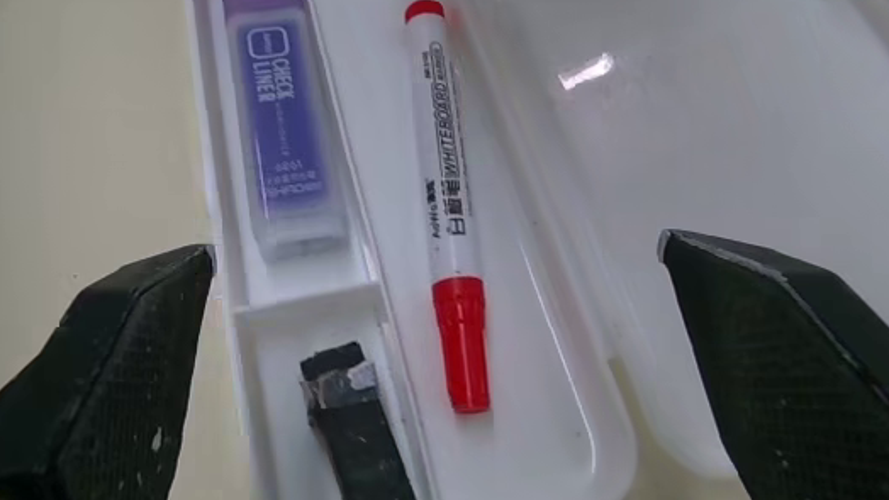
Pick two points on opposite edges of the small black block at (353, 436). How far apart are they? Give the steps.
Physical span ≈ 1.5 cm
Opposite edges: (326, 445), (389, 425)
Span in pixels = √((389 - 326)² + (445 - 425)²) = 66 px
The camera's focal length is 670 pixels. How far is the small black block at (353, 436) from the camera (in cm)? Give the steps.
Distance = focal length · physical span / span in pixels = 670 · 1.5 / 66 = 15.2 cm
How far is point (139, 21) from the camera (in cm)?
22.4
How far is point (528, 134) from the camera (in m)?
0.203
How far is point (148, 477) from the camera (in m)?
0.075
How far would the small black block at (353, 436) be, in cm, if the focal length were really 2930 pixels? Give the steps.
Distance = focal length · physical span / span in pixels = 2930 · 1.5 / 66 = 66.6 cm
